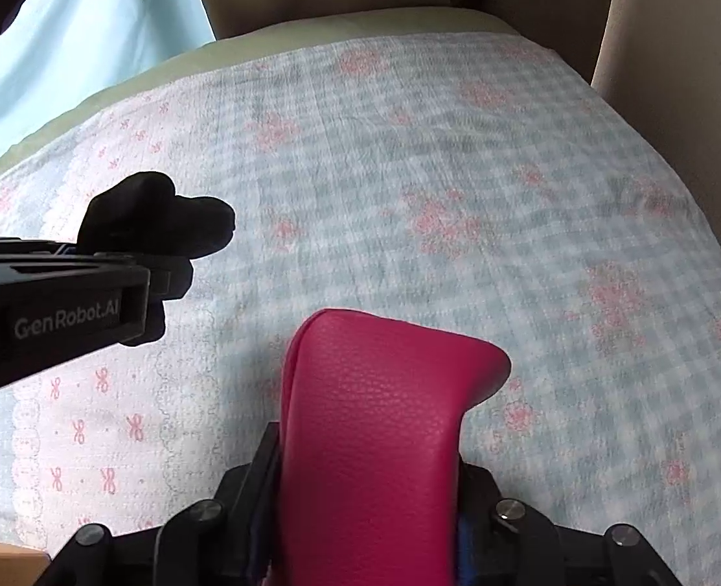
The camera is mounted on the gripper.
Q: Which one is closer up, pixel (412, 175) or pixel (326, 44)? Tell me briefly.
A: Pixel (412, 175) is in front.
Q: Measure the straight-line distance from pixel (472, 350) to pixel (240, 194). Tell me briefly.
A: It's about 0.218 m.
Q: Calculate the distance from pixel (623, 429) to pixel (412, 175). Tell me briefly.
A: Just about 0.198 m.
Q: How far from the camera would you say pixel (658, 242) is? Tell me briefly.
A: About 0.213 m.
